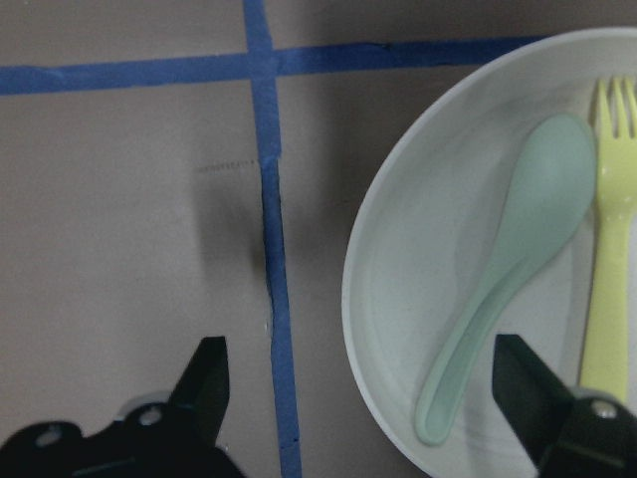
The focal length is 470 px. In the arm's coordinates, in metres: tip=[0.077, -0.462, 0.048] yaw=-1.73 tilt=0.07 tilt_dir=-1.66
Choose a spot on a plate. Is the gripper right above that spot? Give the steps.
Plate: at (425, 226)
Where the gripper would land: (353, 326)
Offset right in the picture ≈ 0.036 m
Offset up in the picture ≈ 0.032 m
Picture right, in the arm's axes = (cos(yaw), sin(yaw)) = (cos(-1.73), sin(-1.73)) = (-0.159, -0.987)
Picture up, in the arm's axes = (-sin(yaw), cos(yaw)) = (0.987, -0.159)
Move = offset right × picture right + offset up × picture up = 0.036 × (-0.159, -0.987) + 0.032 × (0.987, -0.159) = (0.026, -0.041) m
New position = tip + move = (0.077, -0.462) + (0.026, -0.041) = (0.103, -0.503) m
Length of the move = √(0.026² + (-0.041)²) = 0.049 m
Lined up (within 0.02 m)? 0.049 ≥ 0.02, so no
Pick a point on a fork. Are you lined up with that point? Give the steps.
Fork: at (604, 358)
Where the gripper would land: (353, 326)
Offset right in the picture ≈ 0.115 m
Offset up in the picture ≈ -0.027 m
Picture right, in the arm's axes = (cos(yaw), sin(yaw)) = (cos(-1.73), sin(-1.73)) = (-0.159, -0.987)
Picture up, in the arm's axes = (-sin(yaw), cos(yaw)) = (0.987, -0.159)
Move = offset right × picture right + offset up × picture up = 0.115 × (-0.159, -0.987) + (-0.027) × (0.987, -0.159) = (-0.045, -0.109) m
New position = tip + move = (0.077, -0.462) + (-0.045, -0.109) = (0.032, -0.571) m
Length of the move = √((-0.045)² + (-0.109)²) = 0.118 m
Lined up (within 0.02 m)? 0.118 ≥ 0.02, so no
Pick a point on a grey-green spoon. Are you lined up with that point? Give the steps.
Grey-green spoon: at (551, 188)
Where the gripper would land: (353, 326)
Offset right in the picture ≈ 0.084 m
Offset up in the picture ≈ 0.050 m
Picture right, in the arm's axes = (cos(yaw), sin(yaw)) = (cos(-1.73), sin(-1.73)) = (-0.159, -0.987)
Picture up, in the arm's axes = (-sin(yaw), cos(yaw)) = (0.987, -0.159)
Move = offset right × picture right + offset up × picture up = 0.084 × (-0.159, -0.987) + 0.050 × (0.987, -0.159) = (0.036, -0.091) m
New position = tip + move = (0.077, -0.462) + (0.036, -0.091) = (0.113, -0.553) m
Length of the move = √(0.036² + (-0.091)²) = 0.098 m
Lined up (within 0.02 m)? 0.098 ≥ 0.02, so no
